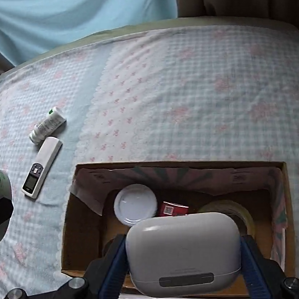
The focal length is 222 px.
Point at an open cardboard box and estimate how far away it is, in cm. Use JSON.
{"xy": [288, 221], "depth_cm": 24.4}
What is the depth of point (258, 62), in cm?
45.8
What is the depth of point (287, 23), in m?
0.534
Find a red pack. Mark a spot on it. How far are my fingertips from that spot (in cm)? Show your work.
Where the fingertips would meet: at (184, 244), depth ≈ 12.9 cm
Red pack: at (173, 209), depth ≈ 33.8 cm
Ahead = object depth - fingertip depth = 33.8 - 12.9 = 20.9 cm
Right of the fingertips ≈ -1.6 cm
Down from the fingertips ≈ 0.3 cm
Distance = sqrt(ahead^2 + right^2 + down^2) = sqrt(20.9^2 + (-1.6)^2 + 0.3^2) = 21.0 cm
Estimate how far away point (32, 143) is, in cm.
50.3
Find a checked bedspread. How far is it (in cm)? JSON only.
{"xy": [218, 99], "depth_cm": 43.6}
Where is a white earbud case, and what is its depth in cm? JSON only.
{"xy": [184, 254], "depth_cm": 9.6}
